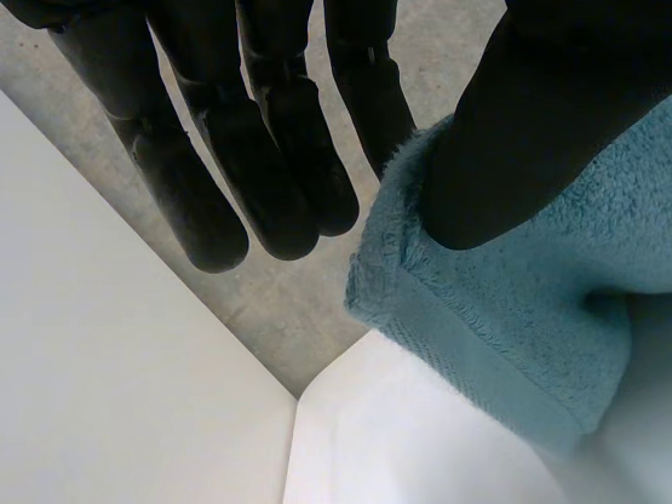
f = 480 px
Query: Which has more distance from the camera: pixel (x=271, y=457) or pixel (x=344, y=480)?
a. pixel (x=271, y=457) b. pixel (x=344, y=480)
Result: a
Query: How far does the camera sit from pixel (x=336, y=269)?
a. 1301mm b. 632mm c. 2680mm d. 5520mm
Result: b
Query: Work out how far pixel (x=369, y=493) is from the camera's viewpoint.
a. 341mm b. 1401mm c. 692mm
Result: a
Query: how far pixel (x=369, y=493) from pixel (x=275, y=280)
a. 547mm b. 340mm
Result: b
